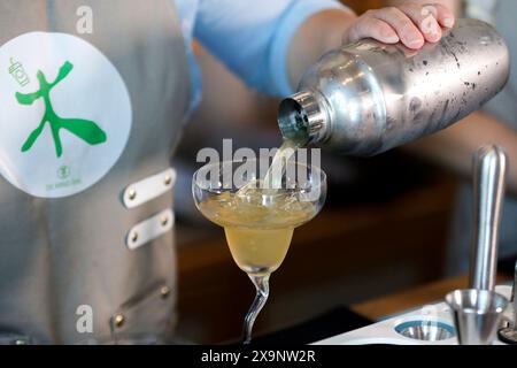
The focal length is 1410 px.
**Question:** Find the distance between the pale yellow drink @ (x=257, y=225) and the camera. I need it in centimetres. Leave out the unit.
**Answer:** 114.1

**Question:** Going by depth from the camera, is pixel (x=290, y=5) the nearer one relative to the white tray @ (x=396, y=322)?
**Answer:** no

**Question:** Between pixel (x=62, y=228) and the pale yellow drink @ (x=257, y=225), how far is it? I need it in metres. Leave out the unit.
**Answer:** 0.356

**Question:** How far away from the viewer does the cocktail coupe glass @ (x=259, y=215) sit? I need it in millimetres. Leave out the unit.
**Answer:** 1146

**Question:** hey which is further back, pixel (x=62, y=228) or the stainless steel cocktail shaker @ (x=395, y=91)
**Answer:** pixel (x=62, y=228)

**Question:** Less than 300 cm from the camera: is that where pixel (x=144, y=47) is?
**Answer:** yes

